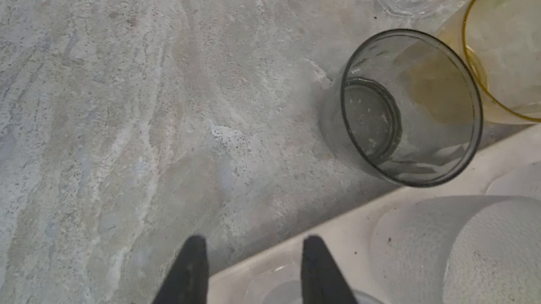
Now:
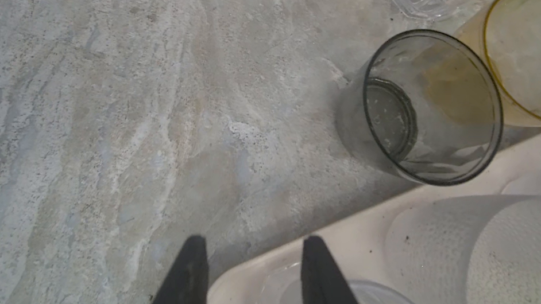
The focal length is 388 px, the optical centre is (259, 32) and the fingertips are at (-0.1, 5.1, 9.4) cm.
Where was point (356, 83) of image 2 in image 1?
[336, 85]
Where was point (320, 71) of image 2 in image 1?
[303, 72]
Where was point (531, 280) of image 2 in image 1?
[514, 278]
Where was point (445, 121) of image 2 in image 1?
[428, 120]
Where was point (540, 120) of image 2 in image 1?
[520, 117]
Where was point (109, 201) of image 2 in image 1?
[90, 210]
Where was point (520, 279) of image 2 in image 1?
[503, 278]
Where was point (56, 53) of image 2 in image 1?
[34, 60]
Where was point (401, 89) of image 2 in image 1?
[385, 88]
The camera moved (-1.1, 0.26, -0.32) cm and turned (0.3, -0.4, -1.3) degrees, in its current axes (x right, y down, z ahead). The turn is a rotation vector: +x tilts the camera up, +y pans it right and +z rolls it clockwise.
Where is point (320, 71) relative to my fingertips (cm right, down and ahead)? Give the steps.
In image 1: (303, 72)
Lens distortion: small
Without the rotation = (303, 72) rotated by (-0.3, 0.4, 1.3) degrees = (305, 75)
Shift in x = 305 - 320 = -15 px
Pixels from centre = 305 - 259 = 46 px
Depth = (focal length × move right - pixels from centre × move ahead) / shift = (388 × (-1.1) - 46 × (-0.32)) / (-15) = (-426.8 - (-14.72)) / (-15) = -412.08 / (-15) = 27.5 cm
Right of the camera ≈ 4.3 cm
Down from the camera ≈ 2.6 cm
From the fingertips = (right, down, depth) - fingertips = (4.3, 2.6, 27.5) - (-0.1, 5.1, 9.4) = (4.4, -2.5, 18.1) cm
If I closed now, would that point be between the fingertips? no
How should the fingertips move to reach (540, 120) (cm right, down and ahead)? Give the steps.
In image 1: (520, 117)
Lens distortion: small
Without the rotation = (520, 117) rotated by (-0.3, 0.4, 1.3) degrees = (522, 126)
Shift in x = 522 - 540 = -18 px
Pixels from centre = 522 - 259 = 263 px
Depth = (focal length × move right - pixels from centre × move ahead) / shift = (388 × (-1.1) - 263 × (-0.32)) / (-18) = (-426.8 - (-84.16)) / (-18) = -342.64 / (-18) = 19.0 cm
Right of the camera ≈ 13.8 cm
Down from the camera ≈ 4.0 cm
From the fingertips = (right, down, depth) - fingertips = (13.8, 4.0, 19.0) - (-0.1, 5.1, 9.4) = (13.9, -1.1, 9.6) cm
If I closed now, would that point be between the fingertips? no
